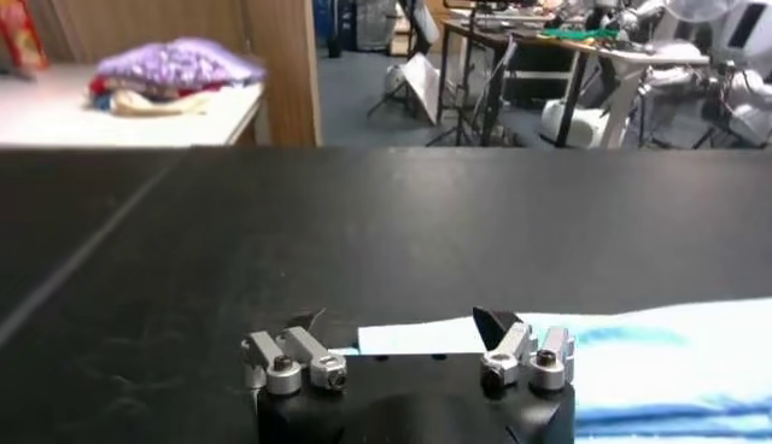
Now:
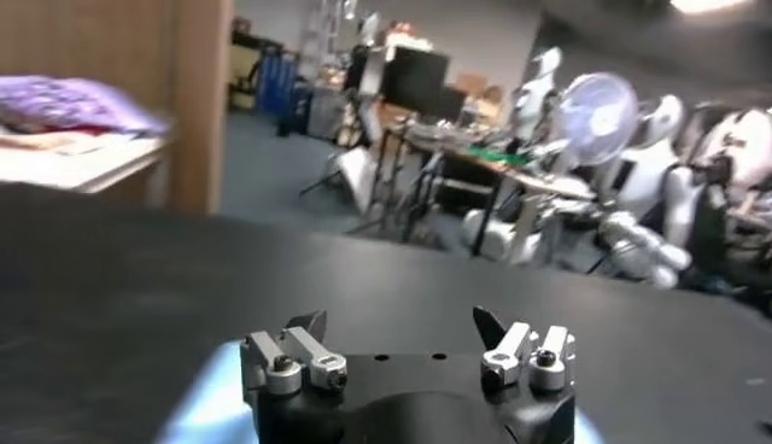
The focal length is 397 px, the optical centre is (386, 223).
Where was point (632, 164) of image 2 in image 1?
[759, 12]
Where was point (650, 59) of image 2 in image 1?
out of view
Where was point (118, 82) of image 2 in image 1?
[201, 34]
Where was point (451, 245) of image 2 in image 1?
[531, 142]
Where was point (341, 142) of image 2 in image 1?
[395, 52]
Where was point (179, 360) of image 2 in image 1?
[402, 271]
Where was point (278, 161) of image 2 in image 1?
[337, 84]
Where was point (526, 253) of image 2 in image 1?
[621, 137]
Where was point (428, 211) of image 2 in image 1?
[500, 110]
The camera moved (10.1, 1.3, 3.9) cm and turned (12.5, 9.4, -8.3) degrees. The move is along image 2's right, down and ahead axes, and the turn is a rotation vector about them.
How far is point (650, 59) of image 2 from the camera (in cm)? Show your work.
Same point in image 1: out of view, so can't triangulate
Estimated depth ≈ 614.0 cm
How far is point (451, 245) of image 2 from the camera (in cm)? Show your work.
Same point in image 1: (531, 142)
Lens distortion: small
With the camera's turn undone = (531, 142) rotated by (-12.5, -9.4, 8.3) degrees = (463, 247)
Parallax in x = 463 − 451 = 12 px
Pixels from centre = 463 − 386 = 77 px
Depth = (focal length × move right − pixels from centre × move ahead) / parallax = (397 × 10.1 − 77 × 3.9) / 12 = (4009.7 − 300.3) / 12 = 3709.4 / 12 = 309.1 cm
